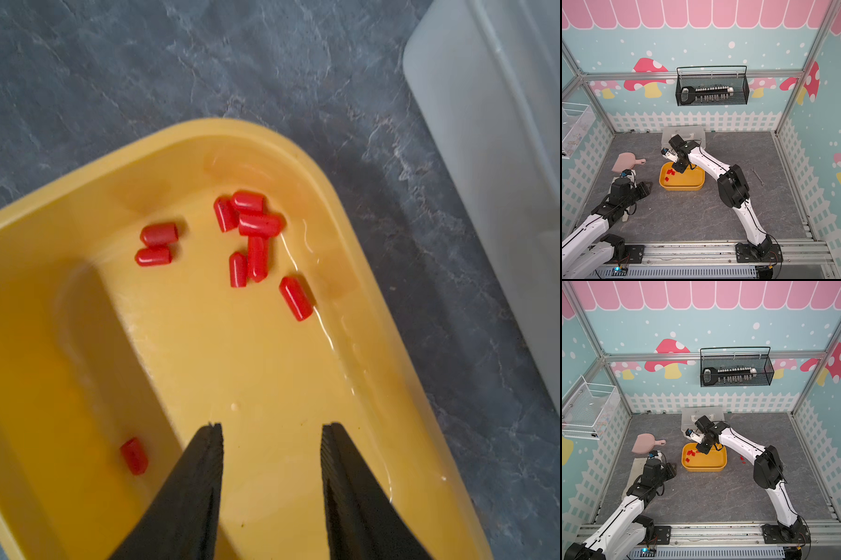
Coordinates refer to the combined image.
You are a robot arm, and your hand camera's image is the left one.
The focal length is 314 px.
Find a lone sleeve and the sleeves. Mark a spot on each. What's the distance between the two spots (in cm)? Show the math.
Lone sleeve: pixel (133, 456), depth ~ 17.3 cm
Sleeves: pixel (252, 228), depth ~ 17.1 cm
Offset in the image plane ~ 13.4 cm
Depth offset = 17.3 - 17.1 = 0.2 cm
Straight-line distance = sqrt(offset in the image plane**2 + depth offset**2) = sqrt(13.4**2 + 0.2**2) = 13.4 cm
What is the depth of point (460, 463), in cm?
19.8
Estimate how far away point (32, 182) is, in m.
0.17
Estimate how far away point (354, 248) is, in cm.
12.2
